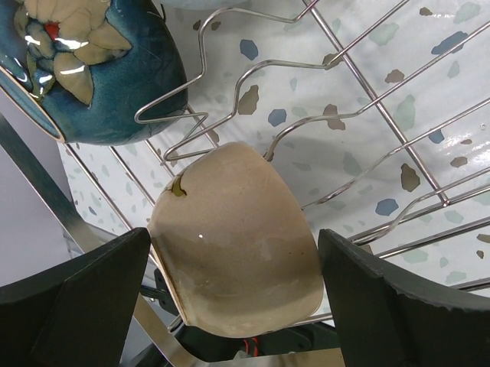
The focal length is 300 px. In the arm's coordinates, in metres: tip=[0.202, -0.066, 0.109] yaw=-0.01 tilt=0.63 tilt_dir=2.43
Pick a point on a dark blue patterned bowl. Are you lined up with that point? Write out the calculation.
Dark blue patterned bowl: pixel (84, 63)
Where the gripper would land if lowered straight down: (233, 235)
Error right in the image ≈ -0.074 m
Error up in the image ≈ 0.077 m
Image right, in the arm's axes = (cos(yaw), sin(yaw)) = (cos(-0.01), sin(-0.01)) = (1.000, -0.010)
Image up, in the arm's axes = (-sin(yaw), cos(yaw)) = (0.010, 1.000)
Move = error right × image right + error up × image up = -0.074 × (1.000, -0.010) + 0.077 × (0.010, 1.000) = (-0.073, 0.078) m
Goal = tip + move = (0.202, -0.066) + (-0.073, 0.078) = (0.129, 0.012) m
Distance to move = √((-0.073)² + 0.078²) = 0.107 m
Lined up (within 0.02 m)? 0.107 ≥ 0.02, so no
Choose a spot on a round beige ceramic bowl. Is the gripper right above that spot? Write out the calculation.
Round beige ceramic bowl: pixel (235, 248)
Where the gripper would land if lowered straight down: (233, 235)
Error right in the image ≈ 0.011 m
Error up in the image ≈ 0.006 m (measured in the arm's xy plane; from this camera angle, the point appears below the landing spot)
Image right, in the arm's axes = (cos(yaw), sin(yaw)) = (cos(-0.01), sin(-0.01)) = (1.000, -0.010)
Image up, in the arm's axes = (-sin(yaw), cos(yaw)) = (0.010, 1.000)
Move = error right × image right + error up × image up = 0.011 × (1.000, -0.010) + 0.006 × (0.010, 1.000) = (0.011, 0.006) m
Goal = tip + move = (0.202, -0.066) + (0.011, 0.006) = (0.213, -0.060) m
Distance to move = √(0.011² + 0.006²) = 0.013 m
Lined up (within 0.02 m)? 0.013 < 0.02, so yes
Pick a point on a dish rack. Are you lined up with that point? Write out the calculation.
Dish rack: pixel (368, 141)
Where the gripper would land if lowered straight down: (233, 235)
Error right in the image ≈ 0.044 m
Error up in the image ≈ 0.028 m
Image right, in the arm's axes = (cos(yaw), sin(yaw)) = (cos(-0.01), sin(-0.01)) = (1.000, -0.010)
Image up, in the arm's axes = (-sin(yaw), cos(yaw)) = (0.010, 1.000)
Move = error right × image right + error up × image up = 0.044 × (1.000, -0.010) + 0.028 × (0.010, 1.000) = (0.044, 0.028) m
Goal = tip + move = (0.202, -0.066) + (0.044, 0.028) = (0.246, -0.038) m
Distance to move = √(0.044² + 0.028²) = 0.052 m
Lined up (within 0.02 m)? 0.052 ≥ 0.02, so no
